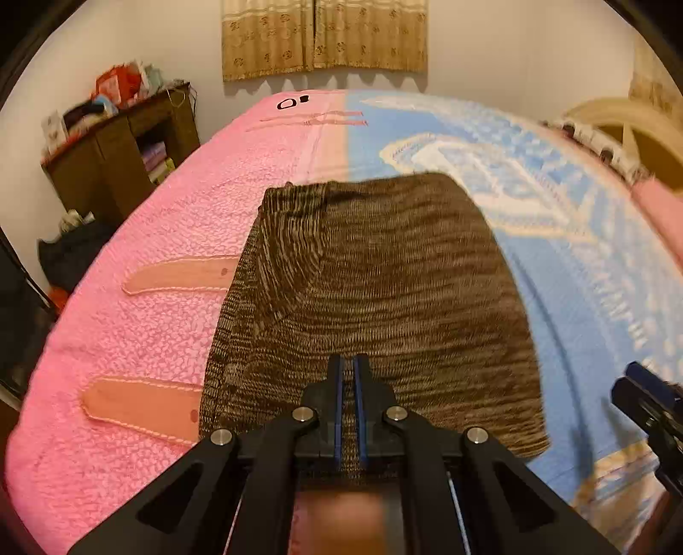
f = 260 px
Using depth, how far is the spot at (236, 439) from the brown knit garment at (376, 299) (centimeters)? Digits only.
11.1
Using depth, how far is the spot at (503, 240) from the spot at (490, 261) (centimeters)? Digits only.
10.4
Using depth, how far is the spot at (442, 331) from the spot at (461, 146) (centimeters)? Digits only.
42.7
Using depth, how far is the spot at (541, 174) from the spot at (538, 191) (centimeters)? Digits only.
11.1
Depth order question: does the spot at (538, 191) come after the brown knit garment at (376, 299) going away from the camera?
Yep
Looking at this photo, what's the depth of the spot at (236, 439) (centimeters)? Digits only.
6.3
